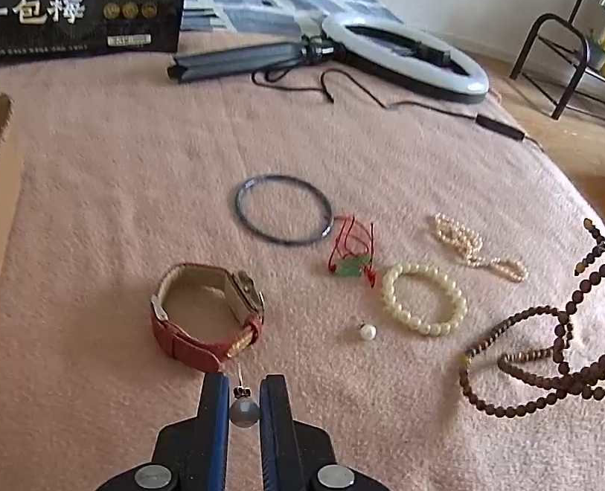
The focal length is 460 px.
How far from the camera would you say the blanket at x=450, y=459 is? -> The blanket at x=450, y=459 lies at roughly 22.2 centimeters from the camera.
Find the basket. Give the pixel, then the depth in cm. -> I don't see the basket anywhere in the frame.
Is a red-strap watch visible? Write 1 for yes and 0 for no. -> 1
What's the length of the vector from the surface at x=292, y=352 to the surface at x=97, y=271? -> The surface at x=292, y=352 and the surface at x=97, y=271 sit about 12.1 centimeters from each other.
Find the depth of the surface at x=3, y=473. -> The camera sees the surface at x=3, y=473 at a depth of 15.5 centimeters.
